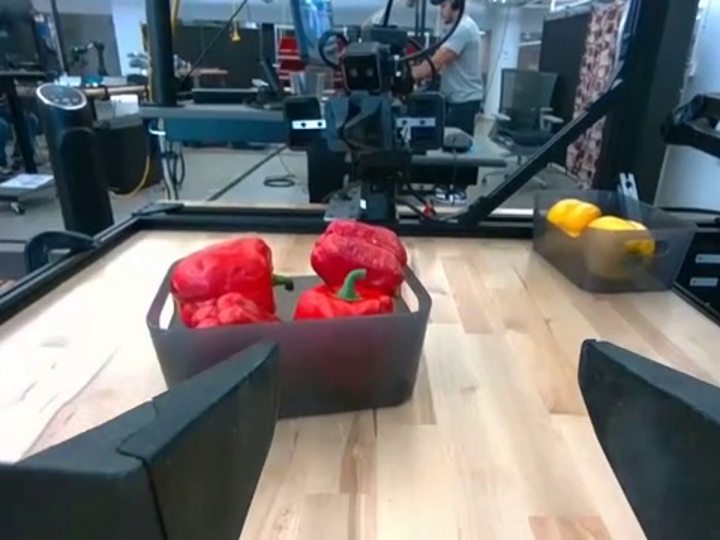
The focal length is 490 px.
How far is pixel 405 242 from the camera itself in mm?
730

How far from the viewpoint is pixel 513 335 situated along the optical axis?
47.5cm

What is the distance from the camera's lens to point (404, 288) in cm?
43.2

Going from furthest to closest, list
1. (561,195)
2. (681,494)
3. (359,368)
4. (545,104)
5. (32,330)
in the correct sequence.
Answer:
(545,104)
(561,195)
(32,330)
(359,368)
(681,494)

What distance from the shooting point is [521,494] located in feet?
0.951

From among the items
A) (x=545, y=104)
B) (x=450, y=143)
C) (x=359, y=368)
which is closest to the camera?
(x=359, y=368)

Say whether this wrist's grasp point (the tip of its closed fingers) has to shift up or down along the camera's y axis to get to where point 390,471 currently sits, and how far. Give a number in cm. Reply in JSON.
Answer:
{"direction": "down", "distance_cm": 11.0}

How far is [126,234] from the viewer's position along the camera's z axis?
728 mm

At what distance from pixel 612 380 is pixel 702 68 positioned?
428.8cm

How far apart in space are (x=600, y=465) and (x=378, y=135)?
0.388 metres

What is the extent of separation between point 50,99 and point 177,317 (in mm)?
1373

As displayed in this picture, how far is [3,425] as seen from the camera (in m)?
0.352

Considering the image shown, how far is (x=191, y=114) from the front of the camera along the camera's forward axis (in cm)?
106.9

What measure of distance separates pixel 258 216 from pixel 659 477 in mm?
758

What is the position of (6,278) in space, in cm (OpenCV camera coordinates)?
(-192.2, 4.5, 274.3)

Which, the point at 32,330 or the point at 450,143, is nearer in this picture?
the point at 32,330

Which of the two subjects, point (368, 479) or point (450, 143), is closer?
point (368, 479)

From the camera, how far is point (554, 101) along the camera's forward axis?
4.392 m

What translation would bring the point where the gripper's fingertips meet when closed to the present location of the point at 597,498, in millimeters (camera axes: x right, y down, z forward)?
(128, 120, 176)

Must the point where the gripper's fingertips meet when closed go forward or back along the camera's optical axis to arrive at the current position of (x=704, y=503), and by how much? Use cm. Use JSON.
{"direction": "back", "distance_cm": 4.2}

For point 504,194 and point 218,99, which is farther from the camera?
point 218,99

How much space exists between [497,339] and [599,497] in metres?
0.196

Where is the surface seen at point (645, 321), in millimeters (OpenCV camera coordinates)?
(311, 56, 507)

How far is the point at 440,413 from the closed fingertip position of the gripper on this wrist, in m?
0.272

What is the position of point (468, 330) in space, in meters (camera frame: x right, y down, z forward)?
(0.110, 0.061, 0.484)

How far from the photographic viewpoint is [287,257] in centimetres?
67.0

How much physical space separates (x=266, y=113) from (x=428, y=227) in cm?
49.1
